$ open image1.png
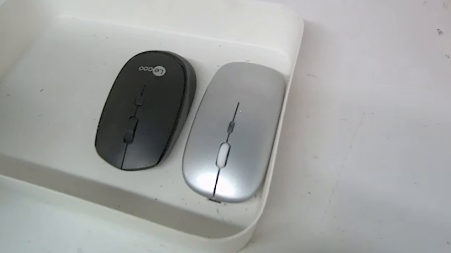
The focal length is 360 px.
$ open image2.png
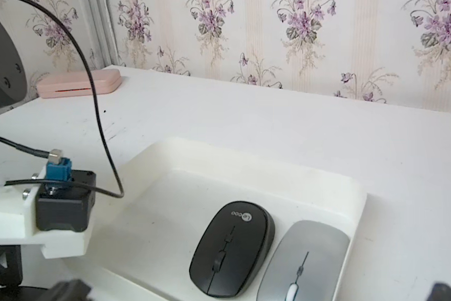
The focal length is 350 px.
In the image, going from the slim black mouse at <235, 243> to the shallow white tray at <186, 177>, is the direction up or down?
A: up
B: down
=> A
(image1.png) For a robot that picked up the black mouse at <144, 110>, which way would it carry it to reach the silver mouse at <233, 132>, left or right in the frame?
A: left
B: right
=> B
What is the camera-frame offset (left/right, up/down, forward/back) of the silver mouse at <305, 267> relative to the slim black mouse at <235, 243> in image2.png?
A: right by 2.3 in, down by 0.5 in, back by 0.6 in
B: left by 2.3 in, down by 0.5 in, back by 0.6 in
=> A
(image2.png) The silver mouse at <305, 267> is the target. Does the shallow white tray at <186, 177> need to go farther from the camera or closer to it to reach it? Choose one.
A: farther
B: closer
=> B
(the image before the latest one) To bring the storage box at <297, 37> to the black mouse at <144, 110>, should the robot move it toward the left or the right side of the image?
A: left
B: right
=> A
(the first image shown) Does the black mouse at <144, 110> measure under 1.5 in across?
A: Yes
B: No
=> B
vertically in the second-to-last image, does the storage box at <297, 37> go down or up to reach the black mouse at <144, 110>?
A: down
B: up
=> A
